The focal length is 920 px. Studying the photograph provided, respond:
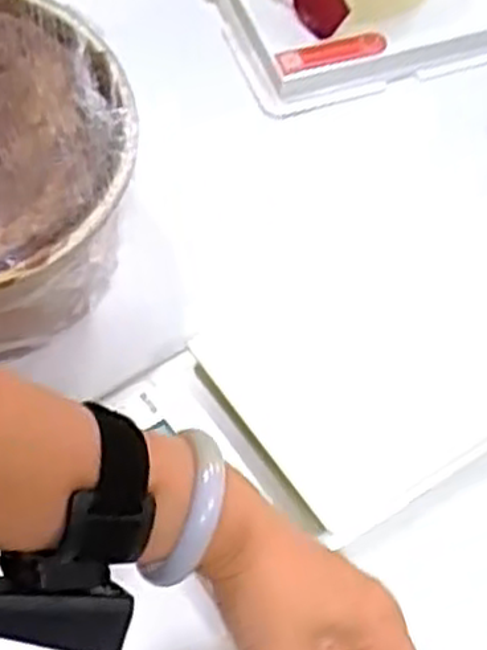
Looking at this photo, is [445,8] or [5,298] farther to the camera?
[445,8]

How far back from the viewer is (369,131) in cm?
67.1

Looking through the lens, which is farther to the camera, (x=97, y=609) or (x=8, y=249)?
(x=8, y=249)

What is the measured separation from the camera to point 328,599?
0.367m

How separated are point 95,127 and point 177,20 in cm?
21.6

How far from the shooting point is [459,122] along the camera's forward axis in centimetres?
68.5

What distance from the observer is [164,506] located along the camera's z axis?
343mm

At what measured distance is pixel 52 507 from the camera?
31.4 cm

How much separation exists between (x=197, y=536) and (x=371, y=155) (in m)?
0.384

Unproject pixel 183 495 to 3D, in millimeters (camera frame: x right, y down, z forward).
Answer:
(-23, 66, 349)

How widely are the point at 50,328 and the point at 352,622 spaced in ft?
0.847

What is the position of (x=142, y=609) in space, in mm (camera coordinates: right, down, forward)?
(-51, 144, 448)

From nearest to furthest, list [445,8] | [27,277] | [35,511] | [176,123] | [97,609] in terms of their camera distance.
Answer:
[35,511], [97,609], [27,277], [176,123], [445,8]

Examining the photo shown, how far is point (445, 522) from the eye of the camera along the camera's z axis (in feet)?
1.704

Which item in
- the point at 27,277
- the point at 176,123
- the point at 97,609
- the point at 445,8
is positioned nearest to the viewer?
the point at 97,609

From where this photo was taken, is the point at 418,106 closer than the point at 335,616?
No

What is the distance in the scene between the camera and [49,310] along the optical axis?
20.28 inches

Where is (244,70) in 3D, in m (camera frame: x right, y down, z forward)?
(-0.001, -0.174, 0.681)

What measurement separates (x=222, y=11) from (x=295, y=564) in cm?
48.1

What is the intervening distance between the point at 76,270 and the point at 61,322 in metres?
0.052

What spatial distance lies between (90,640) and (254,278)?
0.346m

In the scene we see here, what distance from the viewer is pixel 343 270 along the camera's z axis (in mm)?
657

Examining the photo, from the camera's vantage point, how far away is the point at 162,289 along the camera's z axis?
0.632 metres
